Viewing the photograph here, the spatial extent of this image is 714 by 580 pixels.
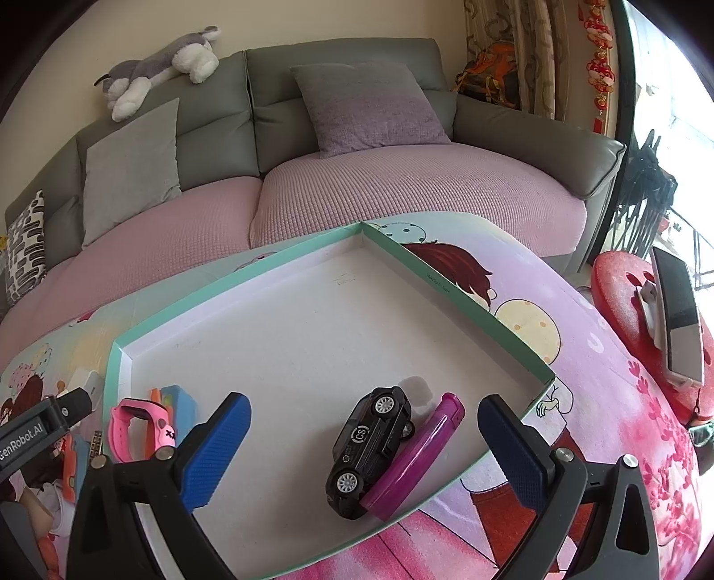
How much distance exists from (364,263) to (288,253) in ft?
0.244

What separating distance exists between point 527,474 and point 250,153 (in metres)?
0.963

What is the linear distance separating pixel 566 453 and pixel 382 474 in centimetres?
8.6

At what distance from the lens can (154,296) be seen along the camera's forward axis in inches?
10.89

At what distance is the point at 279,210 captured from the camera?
1.408ft

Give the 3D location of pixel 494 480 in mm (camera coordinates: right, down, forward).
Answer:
(75, 94, 123)

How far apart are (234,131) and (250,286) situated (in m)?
0.770

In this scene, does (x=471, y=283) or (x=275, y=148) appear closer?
(x=471, y=283)

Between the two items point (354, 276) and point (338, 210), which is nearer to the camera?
point (354, 276)

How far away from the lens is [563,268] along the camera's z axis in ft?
2.082

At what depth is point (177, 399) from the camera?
153mm

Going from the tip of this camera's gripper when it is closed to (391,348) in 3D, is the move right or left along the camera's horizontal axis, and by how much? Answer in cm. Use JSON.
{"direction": "right", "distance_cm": 2.0}

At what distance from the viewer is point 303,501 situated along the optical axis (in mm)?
126

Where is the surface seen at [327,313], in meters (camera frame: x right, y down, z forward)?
(-0.028, -0.001, 0.225)

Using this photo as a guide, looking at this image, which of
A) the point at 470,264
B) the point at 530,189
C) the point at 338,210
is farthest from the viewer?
the point at 530,189

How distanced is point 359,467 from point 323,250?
208 millimetres

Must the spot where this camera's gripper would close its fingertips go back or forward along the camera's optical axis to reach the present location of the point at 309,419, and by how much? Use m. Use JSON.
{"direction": "forward", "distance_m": 0.033}

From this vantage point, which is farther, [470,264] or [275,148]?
[275,148]

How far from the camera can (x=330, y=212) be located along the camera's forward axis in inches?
15.95

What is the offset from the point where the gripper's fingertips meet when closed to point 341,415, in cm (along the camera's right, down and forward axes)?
(-1.4, 2.6, 3.4)

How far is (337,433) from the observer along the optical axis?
0.507 ft

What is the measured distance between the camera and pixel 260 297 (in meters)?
0.248

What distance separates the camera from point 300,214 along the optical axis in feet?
1.341

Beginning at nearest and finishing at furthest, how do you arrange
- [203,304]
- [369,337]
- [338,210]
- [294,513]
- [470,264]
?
[294,513] → [369,337] → [203,304] → [470,264] → [338,210]

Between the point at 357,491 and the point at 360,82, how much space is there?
908 mm

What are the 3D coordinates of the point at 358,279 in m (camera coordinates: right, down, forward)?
(-0.003, -0.033, 0.252)

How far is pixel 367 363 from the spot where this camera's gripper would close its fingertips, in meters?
0.059
